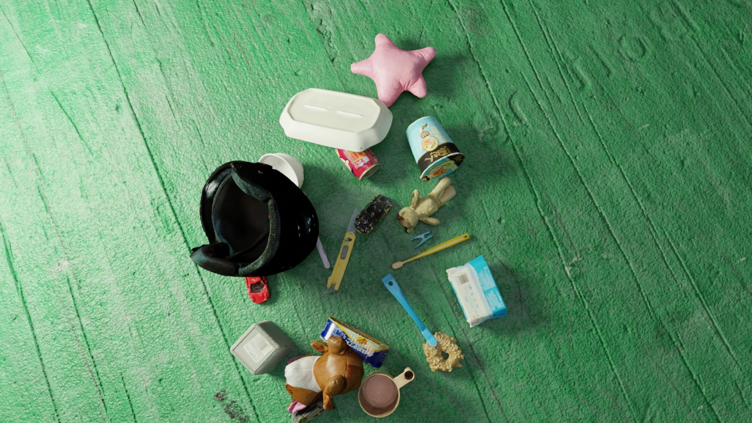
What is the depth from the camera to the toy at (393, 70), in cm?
127.1
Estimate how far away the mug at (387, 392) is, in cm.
112.3
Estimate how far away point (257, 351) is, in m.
1.096
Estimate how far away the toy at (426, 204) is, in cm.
122.0
